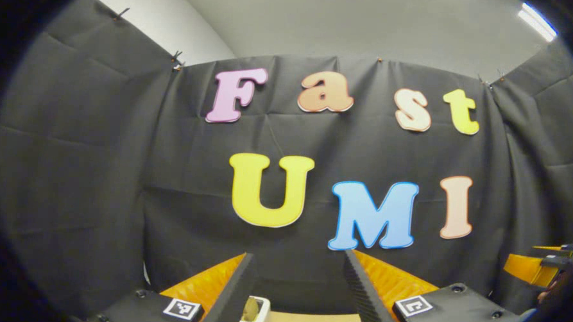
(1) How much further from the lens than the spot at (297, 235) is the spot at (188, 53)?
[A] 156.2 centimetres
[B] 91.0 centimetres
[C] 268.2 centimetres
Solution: [B]
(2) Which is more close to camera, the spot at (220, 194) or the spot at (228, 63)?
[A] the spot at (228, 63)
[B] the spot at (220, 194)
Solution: [B]
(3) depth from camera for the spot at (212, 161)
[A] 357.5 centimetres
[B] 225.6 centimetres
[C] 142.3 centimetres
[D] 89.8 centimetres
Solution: [D]
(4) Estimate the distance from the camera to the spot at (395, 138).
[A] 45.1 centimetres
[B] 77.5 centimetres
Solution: [B]
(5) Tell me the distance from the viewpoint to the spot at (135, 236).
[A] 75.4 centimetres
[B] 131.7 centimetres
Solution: [A]
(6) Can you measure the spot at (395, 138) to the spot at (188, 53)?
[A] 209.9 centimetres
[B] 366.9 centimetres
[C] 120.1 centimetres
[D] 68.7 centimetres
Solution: [A]
